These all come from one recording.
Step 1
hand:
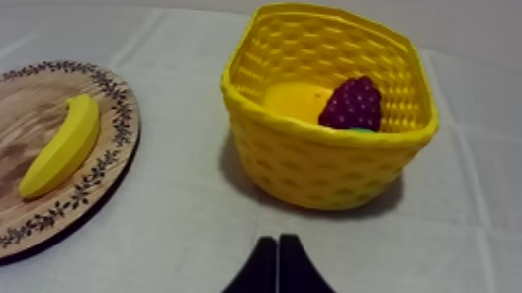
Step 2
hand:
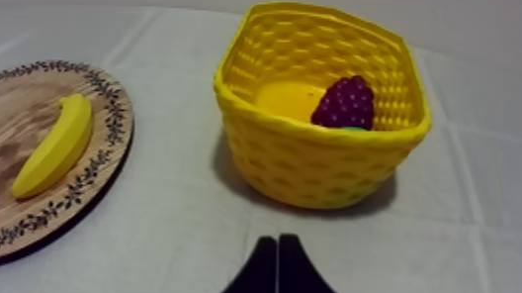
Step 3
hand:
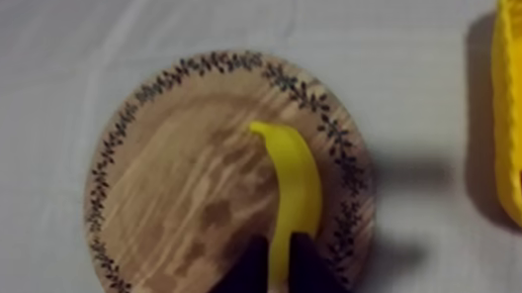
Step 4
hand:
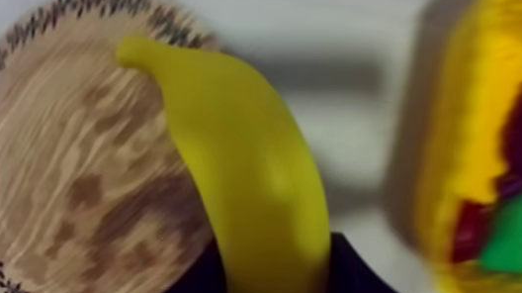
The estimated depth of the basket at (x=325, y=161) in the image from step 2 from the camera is 275 millimetres.
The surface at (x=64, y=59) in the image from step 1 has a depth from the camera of 489 millimetres.
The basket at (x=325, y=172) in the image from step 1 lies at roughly 283 millimetres from the camera.
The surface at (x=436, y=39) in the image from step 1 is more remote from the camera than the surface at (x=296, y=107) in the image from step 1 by 167 millimetres.
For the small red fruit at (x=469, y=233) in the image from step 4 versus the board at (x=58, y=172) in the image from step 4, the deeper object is the board.
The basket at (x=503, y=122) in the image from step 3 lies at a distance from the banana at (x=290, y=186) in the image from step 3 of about 175 millimetres.
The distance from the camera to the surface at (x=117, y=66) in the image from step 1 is 484 millimetres.
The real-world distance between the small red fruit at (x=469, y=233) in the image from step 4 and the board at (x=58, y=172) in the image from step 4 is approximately 319 millimetres.
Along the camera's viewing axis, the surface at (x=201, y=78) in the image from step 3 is 385 millimetres out.
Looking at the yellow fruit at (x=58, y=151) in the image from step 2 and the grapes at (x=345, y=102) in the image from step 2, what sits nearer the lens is the yellow fruit.
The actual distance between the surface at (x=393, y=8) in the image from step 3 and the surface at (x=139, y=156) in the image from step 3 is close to 303 millimetres.
